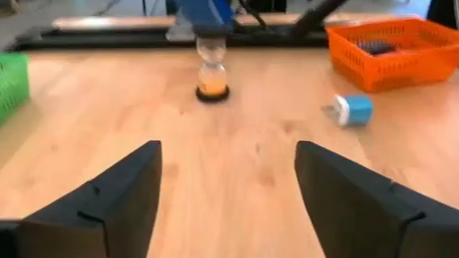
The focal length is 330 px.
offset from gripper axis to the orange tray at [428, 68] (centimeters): 27.9 to the right, 5.1 down
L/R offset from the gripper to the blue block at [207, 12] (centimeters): 0.4 to the left
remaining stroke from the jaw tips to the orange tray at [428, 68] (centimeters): 29.7
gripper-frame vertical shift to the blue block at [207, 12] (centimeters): 3.4 up
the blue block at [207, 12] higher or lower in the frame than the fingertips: higher
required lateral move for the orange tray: right
